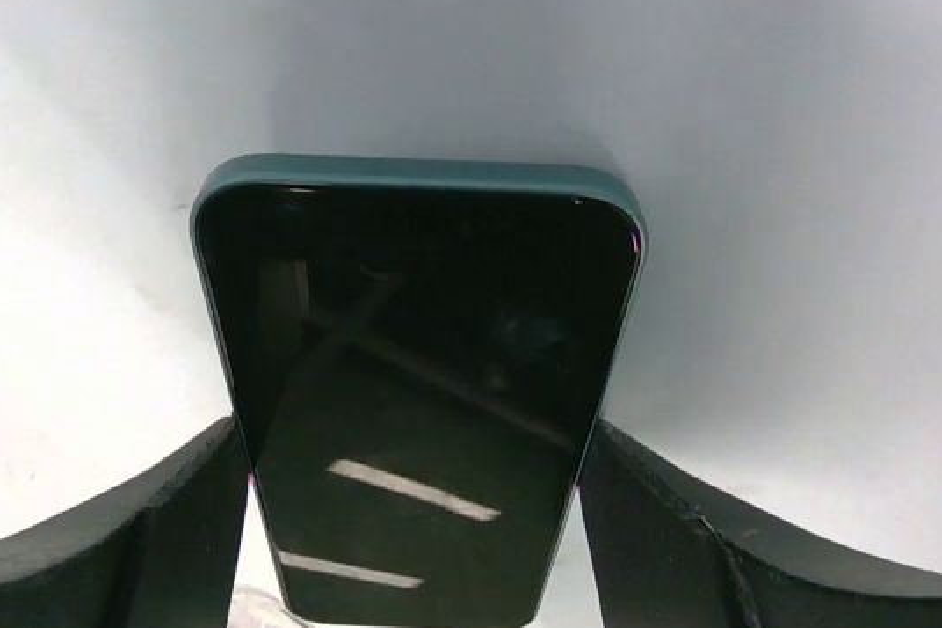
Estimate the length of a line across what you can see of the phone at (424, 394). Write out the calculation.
True size ≈ 7.0 cm
Endpoints: (231, 387), (600, 401)
Size in the image = √((600 − 231)² + (401 − 387)²) = 369 px
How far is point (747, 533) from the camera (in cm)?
8.2
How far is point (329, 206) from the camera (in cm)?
10.5
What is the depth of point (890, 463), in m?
0.125
